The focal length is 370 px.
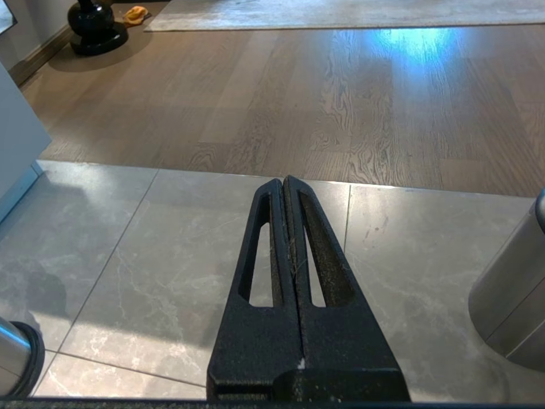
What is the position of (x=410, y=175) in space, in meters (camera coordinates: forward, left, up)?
(1.035, -0.379, 0.081)

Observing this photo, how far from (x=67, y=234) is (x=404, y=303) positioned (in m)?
0.876

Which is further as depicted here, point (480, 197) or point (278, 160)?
point (278, 160)

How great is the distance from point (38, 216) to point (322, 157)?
856mm

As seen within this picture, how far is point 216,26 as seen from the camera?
5.904ft

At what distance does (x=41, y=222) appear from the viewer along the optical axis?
3.341 feet

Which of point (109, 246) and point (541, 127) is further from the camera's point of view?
point (541, 127)

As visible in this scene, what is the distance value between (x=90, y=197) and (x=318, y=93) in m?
0.845

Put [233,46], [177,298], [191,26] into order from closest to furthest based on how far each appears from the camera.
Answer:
[177,298] → [233,46] → [191,26]

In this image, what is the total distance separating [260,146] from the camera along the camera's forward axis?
116.3 centimetres

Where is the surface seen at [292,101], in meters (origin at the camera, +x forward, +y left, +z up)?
(1.312, -0.070, 0.364)

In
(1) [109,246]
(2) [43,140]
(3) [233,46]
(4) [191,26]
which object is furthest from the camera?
(4) [191,26]

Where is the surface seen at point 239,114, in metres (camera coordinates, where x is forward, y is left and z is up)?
(1.284, 0.117, 0.315)

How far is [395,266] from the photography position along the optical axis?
84.7 centimetres

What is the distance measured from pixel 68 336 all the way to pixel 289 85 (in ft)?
3.534

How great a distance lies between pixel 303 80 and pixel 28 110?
0.928 m

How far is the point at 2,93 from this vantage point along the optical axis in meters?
0.940

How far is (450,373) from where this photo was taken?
690 millimetres

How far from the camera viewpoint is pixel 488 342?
0.722 m

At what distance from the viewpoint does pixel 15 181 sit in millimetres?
1001

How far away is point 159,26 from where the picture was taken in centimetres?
186.9

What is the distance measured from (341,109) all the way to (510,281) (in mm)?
781

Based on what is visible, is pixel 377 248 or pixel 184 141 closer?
pixel 377 248
